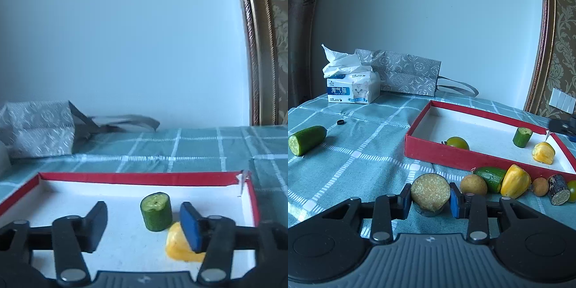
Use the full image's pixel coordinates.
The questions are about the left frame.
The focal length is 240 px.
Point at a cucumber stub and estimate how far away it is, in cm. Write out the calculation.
Location: (157, 212)
Opposite edges: (142, 216), (171, 208)
Apparent size = sqrt((171 - 142)**2 + (216 - 208)**2) = 30 px
Physical size ~ 3.2 cm
Depth = focal length * physical size / apparent size = 240 * 3.2 / 30 = 25.6 cm
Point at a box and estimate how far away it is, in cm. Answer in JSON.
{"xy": [138, 177], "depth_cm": 32.5}
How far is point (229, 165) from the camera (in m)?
0.376
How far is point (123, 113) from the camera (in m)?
0.761
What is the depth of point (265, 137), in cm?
47.0
